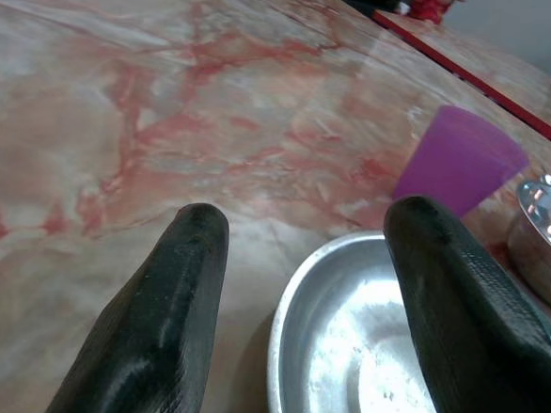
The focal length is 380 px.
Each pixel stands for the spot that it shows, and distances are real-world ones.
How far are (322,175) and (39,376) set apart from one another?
23.5 cm

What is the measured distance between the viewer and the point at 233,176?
0.279 meters

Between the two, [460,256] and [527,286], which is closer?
[460,256]

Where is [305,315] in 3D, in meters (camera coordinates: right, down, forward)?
(0.014, 0.053, 0.184)

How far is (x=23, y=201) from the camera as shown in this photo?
0.676ft

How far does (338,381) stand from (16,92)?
283 mm

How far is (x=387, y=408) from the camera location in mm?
178

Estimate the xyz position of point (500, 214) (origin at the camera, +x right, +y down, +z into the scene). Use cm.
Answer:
(22.3, 0.8, 36.8)

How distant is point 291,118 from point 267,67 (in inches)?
4.09

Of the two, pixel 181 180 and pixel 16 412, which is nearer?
pixel 16 412

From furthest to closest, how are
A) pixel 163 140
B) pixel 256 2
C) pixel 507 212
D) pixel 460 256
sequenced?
pixel 256 2, pixel 507 212, pixel 163 140, pixel 460 256

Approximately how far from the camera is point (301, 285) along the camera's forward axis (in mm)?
179

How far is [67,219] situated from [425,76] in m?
0.643

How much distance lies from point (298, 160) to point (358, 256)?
0.135 metres

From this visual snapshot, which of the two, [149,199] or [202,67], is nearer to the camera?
[149,199]

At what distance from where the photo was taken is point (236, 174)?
282 mm

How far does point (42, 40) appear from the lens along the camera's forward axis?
1.065 feet

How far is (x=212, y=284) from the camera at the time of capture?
8.0 centimetres

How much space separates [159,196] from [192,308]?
189 millimetres

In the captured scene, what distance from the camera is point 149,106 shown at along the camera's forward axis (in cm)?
30.9

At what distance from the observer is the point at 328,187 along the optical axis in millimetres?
311

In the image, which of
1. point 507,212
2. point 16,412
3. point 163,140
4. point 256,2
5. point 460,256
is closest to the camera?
point 460,256

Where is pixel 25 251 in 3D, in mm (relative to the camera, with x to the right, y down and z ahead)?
(-122, 22, 186)
